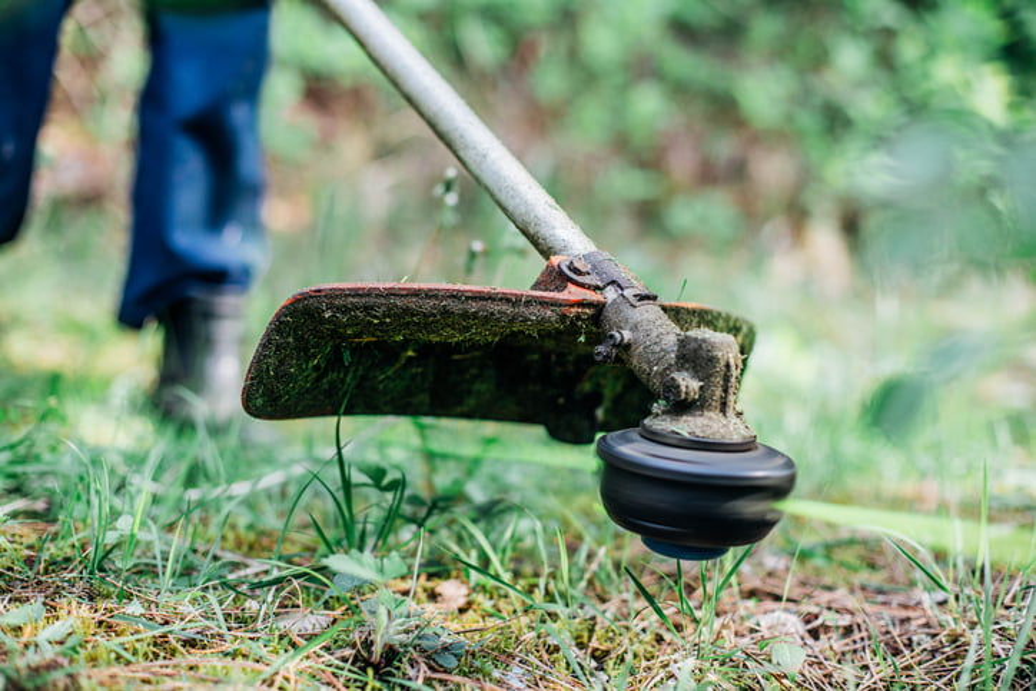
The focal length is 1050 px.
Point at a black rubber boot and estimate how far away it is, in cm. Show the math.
Location: (201, 358)
Edges: (192, 422), (211, 292)
Apparent size = sqrt((211 - 192)^2 + (422 - 292)^2) = 131 px
Actual size ≈ 14.6 cm
Distance = focal length * actual size / apparent size = 1050 * 14.6 / 131 = 117.0 cm
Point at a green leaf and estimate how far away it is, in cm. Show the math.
Location: (367, 565)
Edges: (324, 562), (407, 570)
Apparent size = sqrt((407 - 324)^2 + (570 - 562)^2) = 83 px
Actual size ≈ 5.0 cm
Distance = focal length * actual size / apparent size = 1050 * 5.0 / 83 = 63.3 cm
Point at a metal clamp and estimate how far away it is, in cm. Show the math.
Location: (606, 278)
Edges: (564, 261), (657, 299)
Apparent size = sqrt((657 - 564)^2 + (299 - 261)^2) = 100 px
Actual size ≈ 6.3 cm
Distance = focal length * actual size / apparent size = 1050 * 6.3 / 100 = 66.2 cm
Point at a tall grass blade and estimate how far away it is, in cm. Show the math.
Location: (651, 601)
Edges: (624, 567), (678, 635)
Apparent size = sqrt((678 - 624)^2 + (635 - 567)^2) = 87 px
Actual size ≈ 5.5 cm
Distance = focal length * actual size / apparent size = 1050 * 5.5 / 87 = 66.4 cm
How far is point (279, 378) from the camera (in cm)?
67.8
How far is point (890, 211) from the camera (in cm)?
47.7
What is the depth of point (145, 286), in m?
1.13
